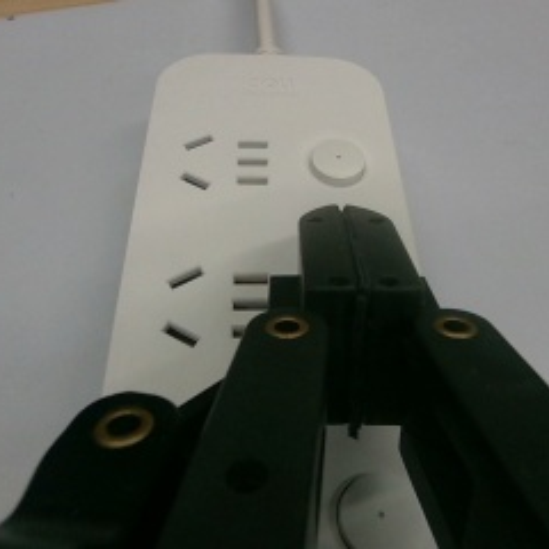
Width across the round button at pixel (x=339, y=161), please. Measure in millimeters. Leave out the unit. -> 14
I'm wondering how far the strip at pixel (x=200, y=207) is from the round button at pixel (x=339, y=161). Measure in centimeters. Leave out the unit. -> 3.7
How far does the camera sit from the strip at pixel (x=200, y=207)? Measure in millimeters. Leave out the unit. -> 120
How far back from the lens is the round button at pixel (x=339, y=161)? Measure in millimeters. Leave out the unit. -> 128
